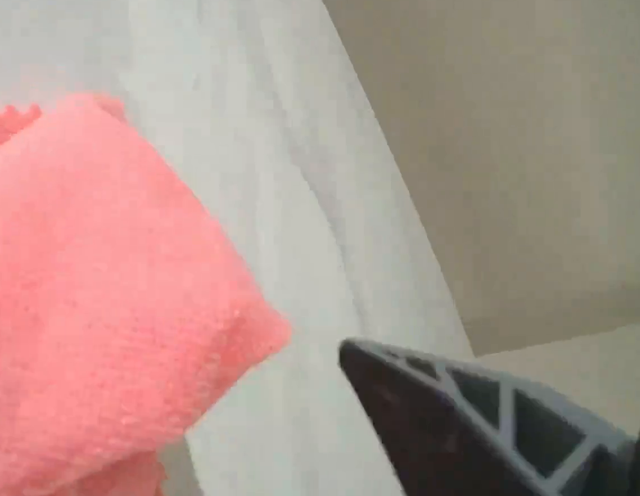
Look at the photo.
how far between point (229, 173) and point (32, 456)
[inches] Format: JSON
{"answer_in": 9.5}
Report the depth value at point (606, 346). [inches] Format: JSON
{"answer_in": 44.8}
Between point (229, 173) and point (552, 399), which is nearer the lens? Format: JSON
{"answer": "point (552, 399)"}
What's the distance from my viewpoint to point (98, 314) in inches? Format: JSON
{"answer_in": 4.2}
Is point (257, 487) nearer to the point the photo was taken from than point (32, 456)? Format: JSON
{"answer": false}
